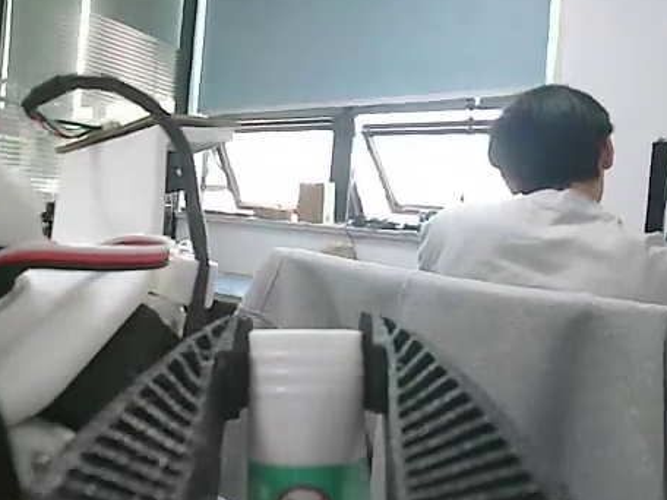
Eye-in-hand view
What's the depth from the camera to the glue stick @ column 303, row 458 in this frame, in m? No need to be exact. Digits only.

0.12

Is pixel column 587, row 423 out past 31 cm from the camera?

Yes.

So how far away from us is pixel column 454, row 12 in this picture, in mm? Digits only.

2110

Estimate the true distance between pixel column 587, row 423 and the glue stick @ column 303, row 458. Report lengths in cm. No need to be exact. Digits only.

48

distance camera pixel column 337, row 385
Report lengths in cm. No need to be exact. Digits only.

12

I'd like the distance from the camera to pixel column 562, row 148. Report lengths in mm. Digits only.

830

